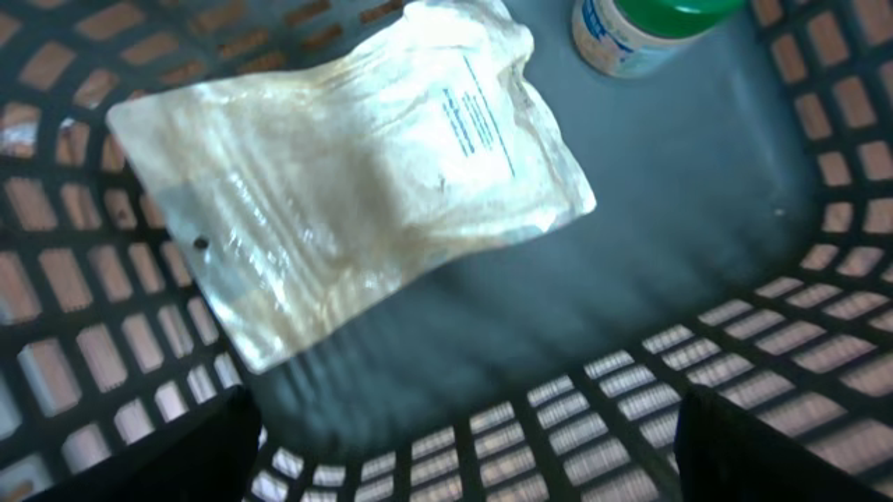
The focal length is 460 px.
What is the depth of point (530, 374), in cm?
27.6
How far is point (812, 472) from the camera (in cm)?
6.0
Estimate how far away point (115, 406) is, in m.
0.180
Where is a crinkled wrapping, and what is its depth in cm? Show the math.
Location: (373, 165)
Endpoints: (178, 244), (520, 76)
Size in pixels = √((520 − 178)² + (244 − 76)²) = 381 px
Physical size ≈ 21.0 cm
Depth = focal length × physical size ÷ size in pixels = 460 × 21.0 ÷ 381 = 25.4 cm
